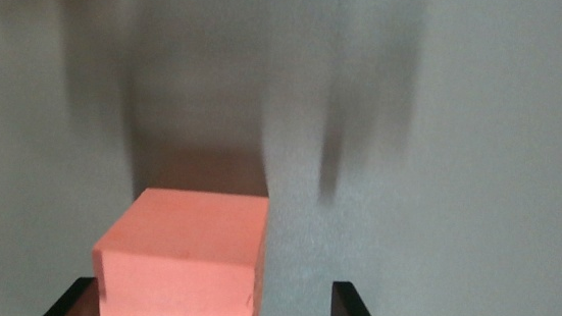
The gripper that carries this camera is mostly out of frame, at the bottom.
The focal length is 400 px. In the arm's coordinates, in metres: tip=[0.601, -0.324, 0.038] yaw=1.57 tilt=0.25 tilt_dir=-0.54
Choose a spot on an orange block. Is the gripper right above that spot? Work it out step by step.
Orange block: at (182, 296)
Where the gripper would land: (216, 301)
Gap right in the image ≈ -0.009 m
Gap up in the image ≈ 0.016 m
Image right, in the arm's axes = (cos(yaw), sin(yaw)) = (cos(1.57), sin(1.57)) = (0.001, 1.000)
Image up, in the arm's axes = (-sin(yaw), cos(yaw)) = (-1.000, 0.001)
Move = gap right × image right + gap up × image up = -0.009 × (0.001, 1.000) + 0.016 × (-1.000, 0.001) = (-0.016, -0.009) m
Target = tip + move = (0.601, -0.324) + (-0.016, -0.009) = (0.585, -0.333) m
Distance to move = √((-0.016)² + (-0.009)²) = 0.018 m
Lined up (within 0.02 m)? 0.018 < 0.02, so yes
